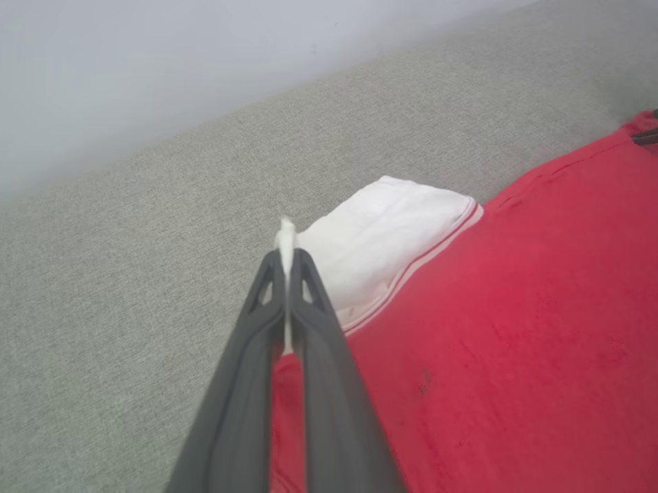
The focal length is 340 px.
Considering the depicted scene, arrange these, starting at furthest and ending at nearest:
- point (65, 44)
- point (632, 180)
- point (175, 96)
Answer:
point (175, 96) > point (65, 44) > point (632, 180)

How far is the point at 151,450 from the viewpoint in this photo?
0.174 meters

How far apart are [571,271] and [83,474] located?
31.8 cm

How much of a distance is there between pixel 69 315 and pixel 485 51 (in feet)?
1.548

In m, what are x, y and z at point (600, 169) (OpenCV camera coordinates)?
(0.219, -0.063, 0.281)

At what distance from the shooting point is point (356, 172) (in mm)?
274

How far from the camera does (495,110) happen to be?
319 millimetres

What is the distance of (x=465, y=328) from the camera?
213mm

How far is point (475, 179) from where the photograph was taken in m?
0.274

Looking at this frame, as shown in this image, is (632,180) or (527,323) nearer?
(527,323)

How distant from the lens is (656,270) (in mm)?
240

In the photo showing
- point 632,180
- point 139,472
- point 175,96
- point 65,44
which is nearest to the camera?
point 139,472

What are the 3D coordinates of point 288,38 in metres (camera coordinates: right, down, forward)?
(-0.055, -0.287, 0.447)

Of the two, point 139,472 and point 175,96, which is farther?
point 175,96

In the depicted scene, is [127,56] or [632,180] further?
[127,56]

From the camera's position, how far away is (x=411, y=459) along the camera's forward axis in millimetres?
178

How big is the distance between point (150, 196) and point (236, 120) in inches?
4.63

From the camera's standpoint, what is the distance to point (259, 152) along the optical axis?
0.293 meters

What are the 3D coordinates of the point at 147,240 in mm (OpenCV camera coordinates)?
(-136, -4, 241)

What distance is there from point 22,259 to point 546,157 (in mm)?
427

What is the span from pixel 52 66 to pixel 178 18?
0.478ft

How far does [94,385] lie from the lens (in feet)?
0.618

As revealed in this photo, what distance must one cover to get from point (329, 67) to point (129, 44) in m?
0.288
